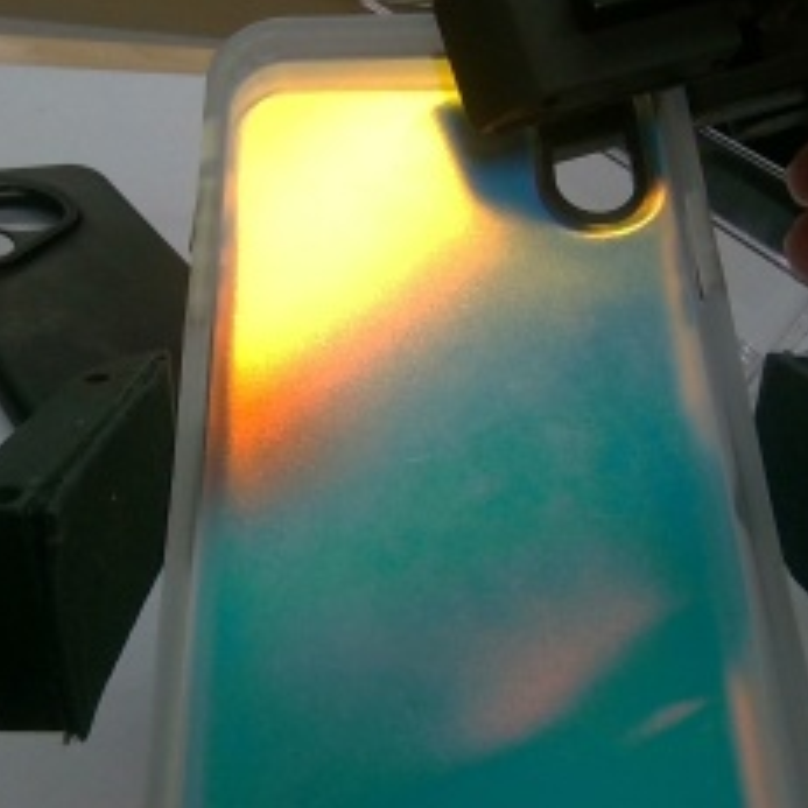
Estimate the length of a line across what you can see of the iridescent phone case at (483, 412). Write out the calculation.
Physical span ≈ 6.7 cm
Edges: (180, 412), (746, 412)
Span in the image = 746 − 180 = 566 px
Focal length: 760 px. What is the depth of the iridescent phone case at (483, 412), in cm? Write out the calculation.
Distance = focal length × physical span / span in the image = 760 × 6.7 / 566 = 9.0 cm
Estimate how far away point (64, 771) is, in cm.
14.0
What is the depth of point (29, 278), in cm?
23.1
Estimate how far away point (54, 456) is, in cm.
7.2
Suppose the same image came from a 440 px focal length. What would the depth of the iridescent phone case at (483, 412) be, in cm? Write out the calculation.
Distance = focal length × physical span / span in the image = 440 × 6.7 / 566 = 5.2 cm
